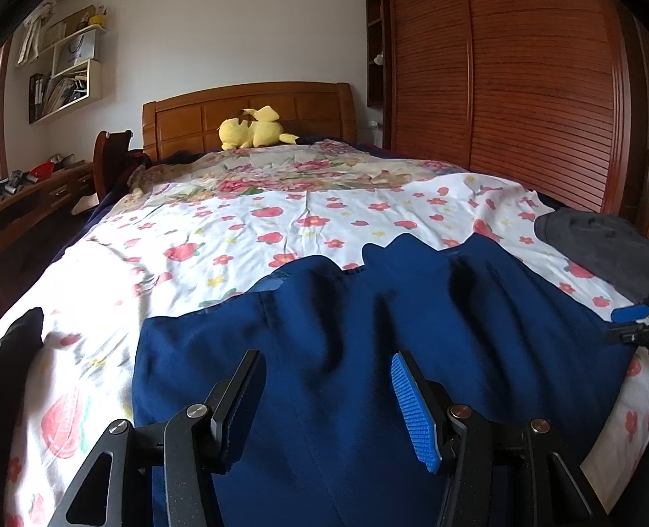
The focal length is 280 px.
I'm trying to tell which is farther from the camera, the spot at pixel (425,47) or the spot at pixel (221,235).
The spot at pixel (425,47).
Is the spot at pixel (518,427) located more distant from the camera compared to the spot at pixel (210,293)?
No.
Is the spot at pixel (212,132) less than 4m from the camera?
Yes.
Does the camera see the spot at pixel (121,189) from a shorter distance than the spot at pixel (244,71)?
Yes.
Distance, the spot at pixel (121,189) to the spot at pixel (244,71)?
1.195m.
